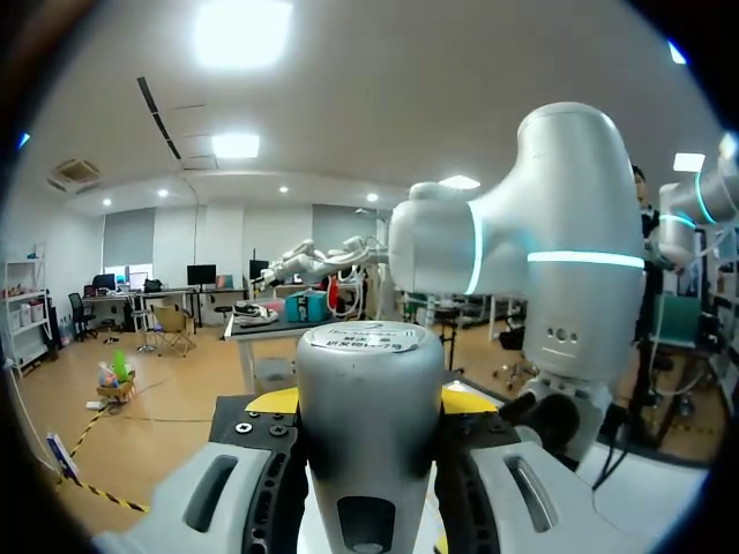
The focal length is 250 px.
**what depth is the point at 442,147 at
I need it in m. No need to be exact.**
Estimated at 2.72 m.

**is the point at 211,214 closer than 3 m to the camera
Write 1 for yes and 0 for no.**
0

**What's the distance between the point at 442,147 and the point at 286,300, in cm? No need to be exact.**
approx 269 cm

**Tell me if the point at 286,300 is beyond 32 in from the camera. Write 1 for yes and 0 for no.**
1

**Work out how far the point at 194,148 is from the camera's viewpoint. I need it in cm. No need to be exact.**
Looks like 204 cm.

